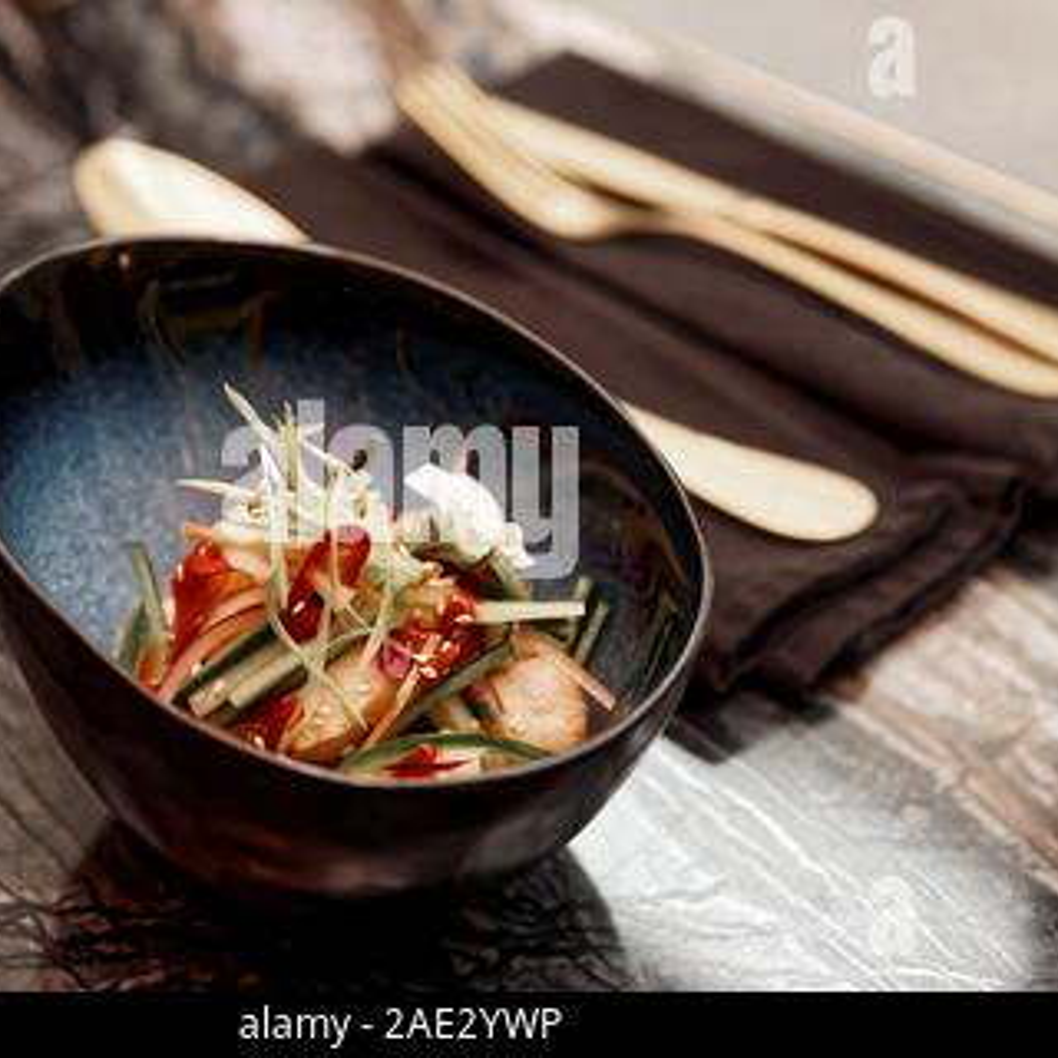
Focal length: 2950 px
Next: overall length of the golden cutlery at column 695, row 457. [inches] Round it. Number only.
8
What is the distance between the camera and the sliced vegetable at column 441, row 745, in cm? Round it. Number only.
53
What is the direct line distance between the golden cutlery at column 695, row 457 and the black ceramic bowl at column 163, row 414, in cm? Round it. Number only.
12
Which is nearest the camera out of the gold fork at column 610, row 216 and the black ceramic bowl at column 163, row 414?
black ceramic bowl
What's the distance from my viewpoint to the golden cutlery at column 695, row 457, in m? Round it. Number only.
0.64
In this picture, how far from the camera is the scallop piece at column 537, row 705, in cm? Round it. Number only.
54
